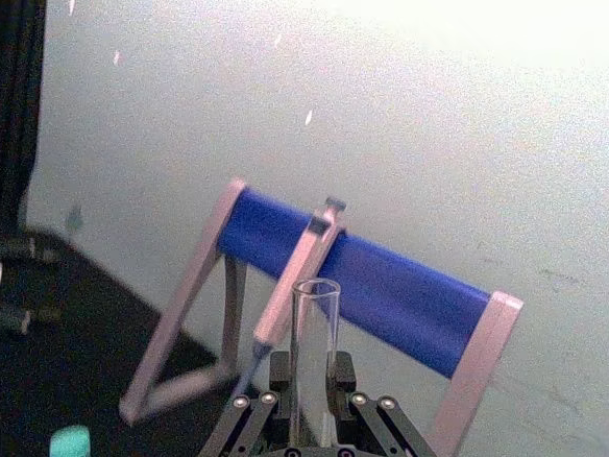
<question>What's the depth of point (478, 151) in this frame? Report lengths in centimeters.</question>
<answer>Roughly 40.4 centimeters.</answer>
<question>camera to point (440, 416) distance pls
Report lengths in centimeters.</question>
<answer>Approximately 28.9 centimeters.</answer>
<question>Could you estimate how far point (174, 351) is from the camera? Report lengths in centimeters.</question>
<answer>57.5 centimeters.</answer>
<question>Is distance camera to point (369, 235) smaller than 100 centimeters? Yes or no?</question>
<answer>Yes.</answer>
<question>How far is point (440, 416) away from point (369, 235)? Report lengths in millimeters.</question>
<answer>Estimated: 220 millimeters.</answer>
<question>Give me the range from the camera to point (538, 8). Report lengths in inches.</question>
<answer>That's 14.7 inches.</answer>
